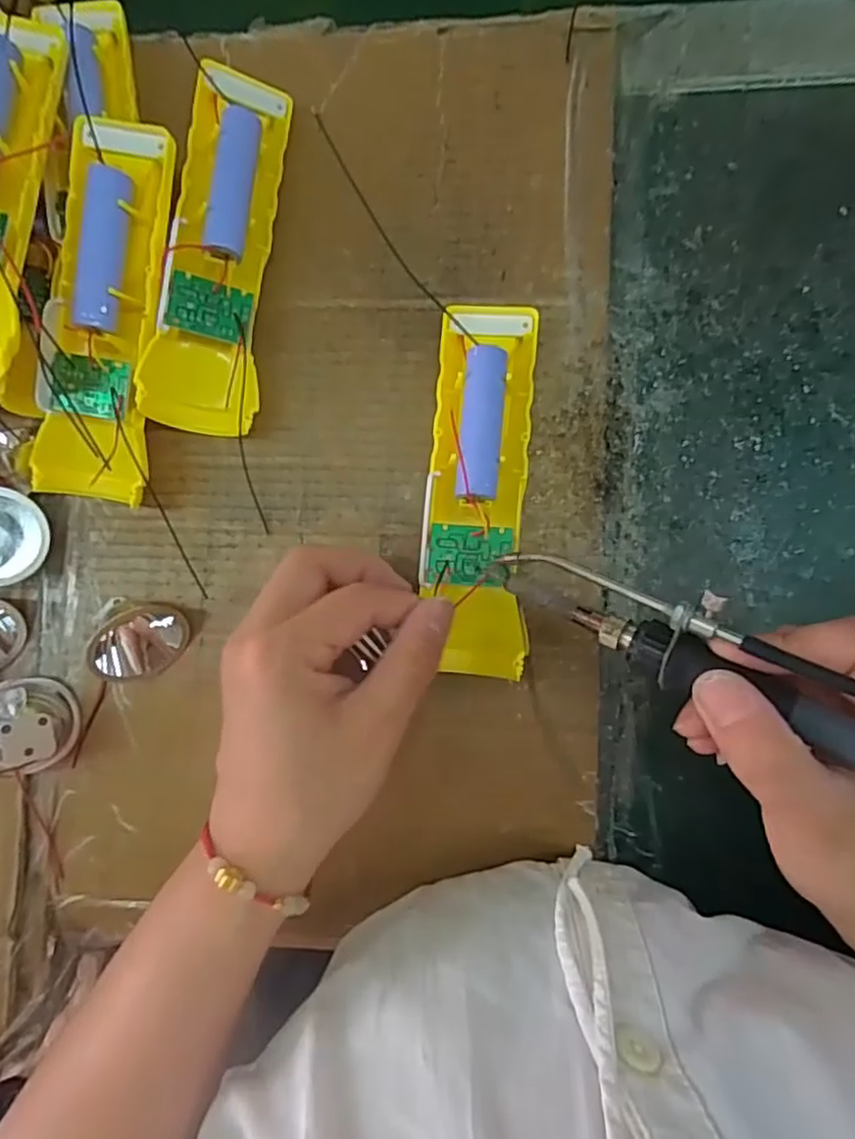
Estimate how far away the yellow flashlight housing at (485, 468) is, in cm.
27.4
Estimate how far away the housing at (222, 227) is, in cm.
29.4
